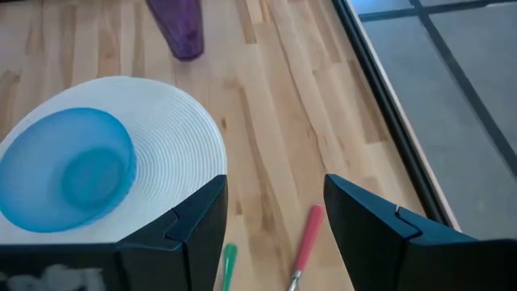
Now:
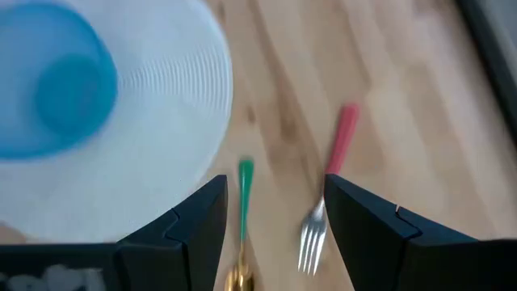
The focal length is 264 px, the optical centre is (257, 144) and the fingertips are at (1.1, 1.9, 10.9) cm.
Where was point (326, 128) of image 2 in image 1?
[297, 226]
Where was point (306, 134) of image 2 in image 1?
[281, 228]
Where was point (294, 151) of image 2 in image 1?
[270, 242]
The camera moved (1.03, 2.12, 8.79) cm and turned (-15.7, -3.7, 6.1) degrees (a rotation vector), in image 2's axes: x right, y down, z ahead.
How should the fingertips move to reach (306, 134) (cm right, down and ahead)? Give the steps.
Match in image 1: (281, 228)
Lens distortion: small
Corrected for the turn = (281, 228) rotated by (15.7, 3.7, -6.1) degrees = (302, 150)
Parallax in y = 150 − 134 = 16 px
Pixels from centre = 150 − 144 = 6 px
Depth = (focal length × move down − pixels from centre × move ahead) ÷ parallax = (264 × 2.12 − 6 × 8.79) ÷ 16 = (559.68 − 52.74) ÷ 16 = 506.94 ÷ 16 = 31.7 cm
Right of the camera = (x − centre x) × depth ÷ focal length = (306 − 257) × 31.7 ÷ 264 = 5.9 cm
Down from the camera = (y − centre y) × depth ÷ focal length = (134 − 144) × 31.7 ÷ 264 = -1.2 cm
Offset = (right, down, depth) − fingertips = (5.9, -1.2, 31.7) − (1.1, 1.9, 10.9) = (4.8, -3.1, 20.8) cm
Between the fingers? no
